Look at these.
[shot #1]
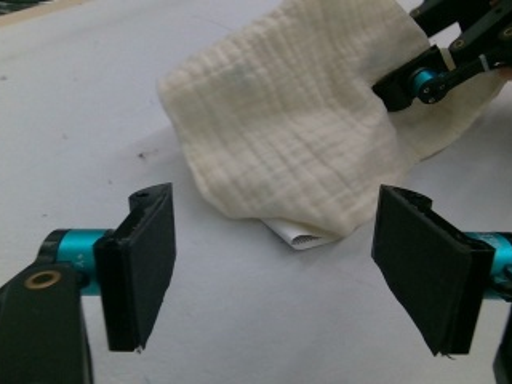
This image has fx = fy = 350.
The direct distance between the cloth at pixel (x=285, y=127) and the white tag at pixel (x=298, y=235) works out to 2.4 inches.
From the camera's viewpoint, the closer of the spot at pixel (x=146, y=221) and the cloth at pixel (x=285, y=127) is the spot at pixel (x=146, y=221).
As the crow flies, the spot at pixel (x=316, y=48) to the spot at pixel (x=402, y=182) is 3.8 inches.
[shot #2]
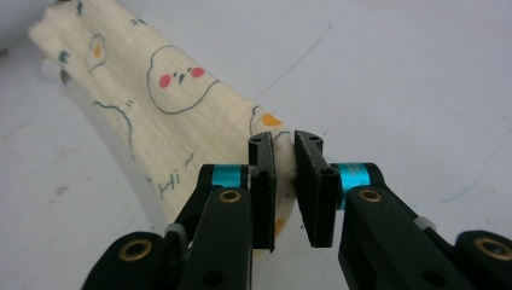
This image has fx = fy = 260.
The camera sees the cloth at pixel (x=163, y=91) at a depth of 6.7 inches.
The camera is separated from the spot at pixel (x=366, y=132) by 6.1 inches.
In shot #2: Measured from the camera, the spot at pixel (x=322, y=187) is 2.9 inches away.
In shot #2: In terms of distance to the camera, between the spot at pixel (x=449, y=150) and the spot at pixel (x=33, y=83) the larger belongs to the spot at pixel (x=33, y=83).
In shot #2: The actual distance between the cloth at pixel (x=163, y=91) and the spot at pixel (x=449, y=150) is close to 6.8 inches.
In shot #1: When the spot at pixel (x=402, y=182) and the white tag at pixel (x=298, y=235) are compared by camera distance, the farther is the spot at pixel (x=402, y=182).
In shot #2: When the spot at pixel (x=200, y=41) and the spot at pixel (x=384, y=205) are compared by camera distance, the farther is the spot at pixel (x=200, y=41).
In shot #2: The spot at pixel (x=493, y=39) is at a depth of 6.6 inches.
